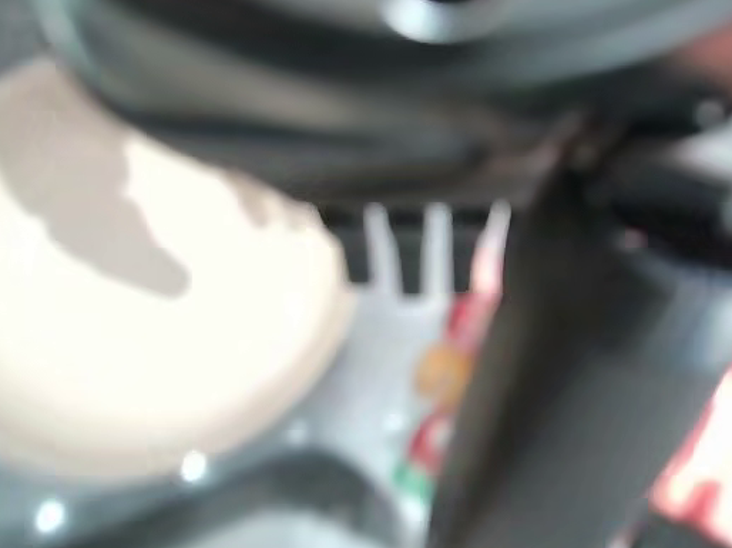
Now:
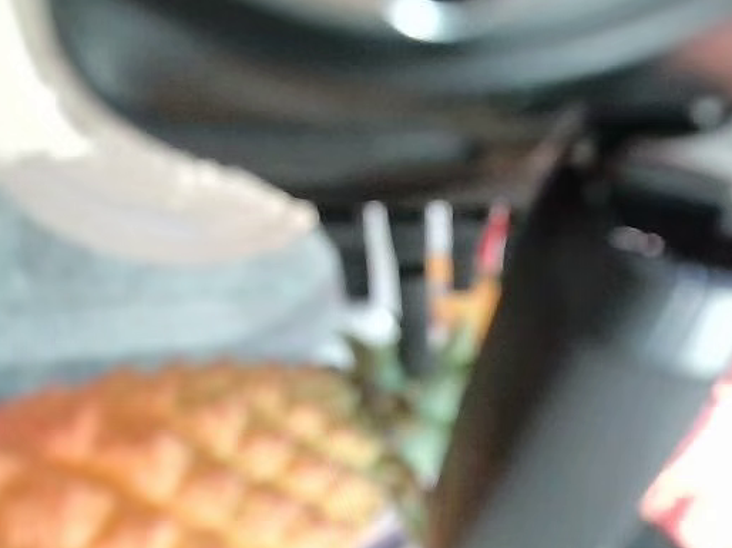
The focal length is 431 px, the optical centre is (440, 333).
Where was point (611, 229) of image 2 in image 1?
on the gripper
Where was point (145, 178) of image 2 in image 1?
[163, 401]
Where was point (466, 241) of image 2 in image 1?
on the gripper
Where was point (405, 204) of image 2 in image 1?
on the gripper
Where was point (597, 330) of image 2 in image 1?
on the gripper
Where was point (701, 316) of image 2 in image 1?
on the gripper
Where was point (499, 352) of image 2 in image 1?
on the gripper
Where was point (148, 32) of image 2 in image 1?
on the gripper
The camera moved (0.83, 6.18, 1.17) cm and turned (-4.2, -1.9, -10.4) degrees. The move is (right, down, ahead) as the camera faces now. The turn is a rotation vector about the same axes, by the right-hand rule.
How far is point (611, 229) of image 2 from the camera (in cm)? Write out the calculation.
In image 1: it moves with the camera, so can't triangulate
Estimated depth ≈ 4.7 cm
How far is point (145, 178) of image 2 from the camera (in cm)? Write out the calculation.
In image 1: (163, 401)
Lens distortion: small
With the camera's turn undone = (163, 401) rotated by (4.2, 1.9, 10.4) degrees = (179, 320)
Parallax in y = 320 - 178 = 142 px
Pixels from centre = 320 - 333 = -13 px
Depth = (focal length · move down - pixels from centre · move ahead) / parallax = (431 · 6.18 - (-13) · 1.17) / 142 = (2663.58 - (-15.21)) / 142 = 2678.79 / 142 = 18.9 cm
